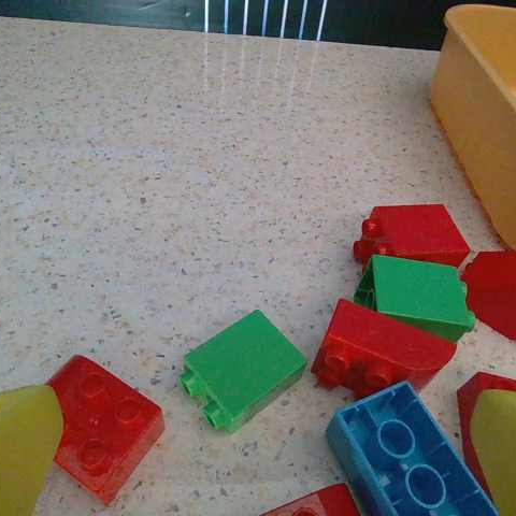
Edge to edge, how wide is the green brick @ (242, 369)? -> Around 4.1 cm, I'd say.
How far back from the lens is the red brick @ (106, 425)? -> The depth is 13.7 cm.
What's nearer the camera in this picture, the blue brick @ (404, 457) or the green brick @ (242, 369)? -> That would be the blue brick.
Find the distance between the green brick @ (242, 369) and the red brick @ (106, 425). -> Around 5.1 cm.
